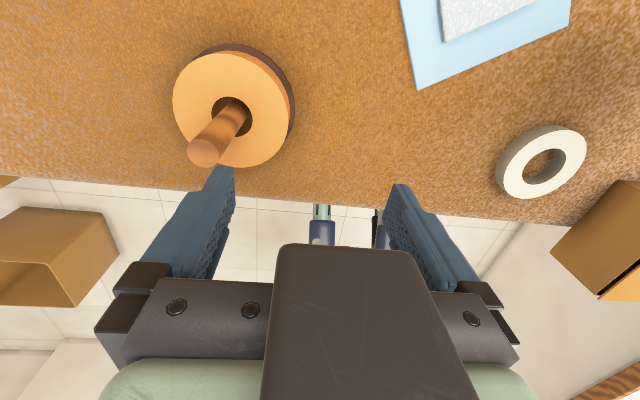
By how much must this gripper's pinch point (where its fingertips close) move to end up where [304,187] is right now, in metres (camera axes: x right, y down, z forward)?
(-0.016, -0.012, 0.161)

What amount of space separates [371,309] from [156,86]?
293 mm

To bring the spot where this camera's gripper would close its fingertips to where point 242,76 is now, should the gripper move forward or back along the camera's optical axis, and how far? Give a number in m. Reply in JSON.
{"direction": "forward", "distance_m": 0.051}

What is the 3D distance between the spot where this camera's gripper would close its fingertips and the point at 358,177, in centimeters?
16.6

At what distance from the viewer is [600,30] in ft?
0.775

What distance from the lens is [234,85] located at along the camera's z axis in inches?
8.36

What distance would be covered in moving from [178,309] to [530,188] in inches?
15.44

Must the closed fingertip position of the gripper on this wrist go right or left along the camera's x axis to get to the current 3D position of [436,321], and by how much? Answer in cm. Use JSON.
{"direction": "right", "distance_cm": 2.4}

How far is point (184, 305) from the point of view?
0.063 meters

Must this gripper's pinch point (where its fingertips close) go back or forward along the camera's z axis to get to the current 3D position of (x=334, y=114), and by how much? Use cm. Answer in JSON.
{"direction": "forward", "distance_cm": 11.1}

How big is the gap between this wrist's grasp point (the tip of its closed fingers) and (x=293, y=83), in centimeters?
14.6

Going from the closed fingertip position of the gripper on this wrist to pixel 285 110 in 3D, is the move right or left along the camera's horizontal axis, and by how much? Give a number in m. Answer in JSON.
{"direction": "left", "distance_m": 0.027}

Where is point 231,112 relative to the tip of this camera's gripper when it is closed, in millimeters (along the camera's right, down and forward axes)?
(-69, -69, 51)

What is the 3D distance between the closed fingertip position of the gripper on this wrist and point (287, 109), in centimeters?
10.8

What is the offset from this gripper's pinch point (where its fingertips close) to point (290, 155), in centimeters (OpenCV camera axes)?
(-3.0, -4.8, 13.5)

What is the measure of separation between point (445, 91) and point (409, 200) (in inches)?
7.20

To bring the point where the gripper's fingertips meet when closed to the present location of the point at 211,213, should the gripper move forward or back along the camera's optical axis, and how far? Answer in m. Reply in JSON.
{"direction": "back", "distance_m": 0.049}

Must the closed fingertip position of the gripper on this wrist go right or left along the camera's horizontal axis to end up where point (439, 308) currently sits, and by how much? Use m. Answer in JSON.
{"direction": "right", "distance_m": 0.038}

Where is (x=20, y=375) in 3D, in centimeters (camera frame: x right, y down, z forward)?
(-208.4, 122.1, 176.4)

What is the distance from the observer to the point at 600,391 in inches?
38.17
